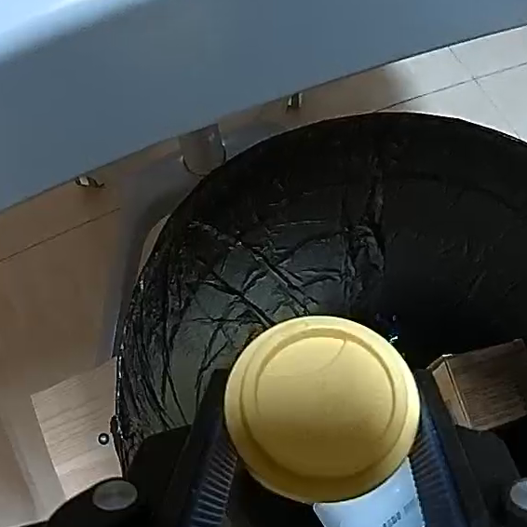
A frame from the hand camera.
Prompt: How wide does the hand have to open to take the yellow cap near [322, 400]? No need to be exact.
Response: 3 centimeters

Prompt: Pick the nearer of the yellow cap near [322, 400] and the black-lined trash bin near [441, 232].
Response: The yellow cap

